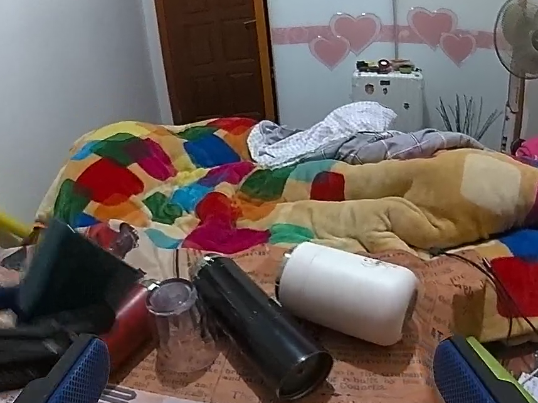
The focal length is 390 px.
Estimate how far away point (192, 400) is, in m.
0.363
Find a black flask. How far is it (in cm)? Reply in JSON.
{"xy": [261, 325], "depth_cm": 36.2}
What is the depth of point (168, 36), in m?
2.687
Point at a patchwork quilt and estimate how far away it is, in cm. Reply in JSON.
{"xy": [280, 200], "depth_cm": 89.4}
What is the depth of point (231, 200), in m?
0.895
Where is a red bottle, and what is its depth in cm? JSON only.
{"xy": [126, 328], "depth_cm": 39.9}
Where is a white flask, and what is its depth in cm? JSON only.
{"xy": [346, 291], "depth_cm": 37.3}
